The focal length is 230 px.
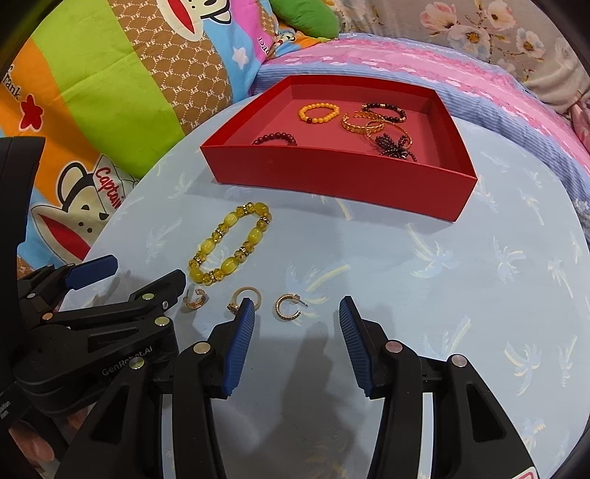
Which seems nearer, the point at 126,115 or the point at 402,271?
the point at 402,271

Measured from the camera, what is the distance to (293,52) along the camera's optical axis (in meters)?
0.489

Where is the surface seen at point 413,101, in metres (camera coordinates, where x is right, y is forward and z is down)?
(0.181, 0.264, -0.225)

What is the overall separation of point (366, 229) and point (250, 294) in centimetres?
9.9

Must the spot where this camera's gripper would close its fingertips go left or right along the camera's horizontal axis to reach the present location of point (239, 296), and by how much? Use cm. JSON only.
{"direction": "left", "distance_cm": 4.1}

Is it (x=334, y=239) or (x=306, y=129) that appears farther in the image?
(x=306, y=129)

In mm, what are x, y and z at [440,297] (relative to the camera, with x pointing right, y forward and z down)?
(99, 132, 34)

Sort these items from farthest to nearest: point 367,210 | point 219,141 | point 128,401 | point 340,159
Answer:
point 219,141 → point 367,210 → point 340,159 → point 128,401

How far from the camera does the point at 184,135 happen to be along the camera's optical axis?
322 millimetres

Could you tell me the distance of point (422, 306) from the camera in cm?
13.1

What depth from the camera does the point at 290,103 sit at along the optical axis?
12.76 inches

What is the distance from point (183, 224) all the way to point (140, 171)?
18.6 cm

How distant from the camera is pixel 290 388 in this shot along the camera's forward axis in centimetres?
11.8

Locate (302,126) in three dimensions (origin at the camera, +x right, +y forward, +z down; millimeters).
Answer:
(9, 271, -159)

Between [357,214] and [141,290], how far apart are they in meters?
0.162

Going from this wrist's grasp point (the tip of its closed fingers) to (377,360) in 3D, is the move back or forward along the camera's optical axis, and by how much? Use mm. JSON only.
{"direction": "back", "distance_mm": 62}

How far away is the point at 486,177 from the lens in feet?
0.606

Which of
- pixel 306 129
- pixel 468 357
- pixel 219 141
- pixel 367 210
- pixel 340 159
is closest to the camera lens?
pixel 468 357

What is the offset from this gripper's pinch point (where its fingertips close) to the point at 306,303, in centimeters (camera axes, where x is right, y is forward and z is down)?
(0.5, 1.7, 0.0)

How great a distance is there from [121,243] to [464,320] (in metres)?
0.330

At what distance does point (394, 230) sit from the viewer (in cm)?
16.6

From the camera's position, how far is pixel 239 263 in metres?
0.170

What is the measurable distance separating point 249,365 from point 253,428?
0.043m

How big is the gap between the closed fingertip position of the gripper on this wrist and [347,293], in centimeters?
3.7

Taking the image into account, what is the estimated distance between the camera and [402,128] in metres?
0.250

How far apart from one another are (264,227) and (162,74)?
0.332m

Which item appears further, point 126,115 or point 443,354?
point 126,115
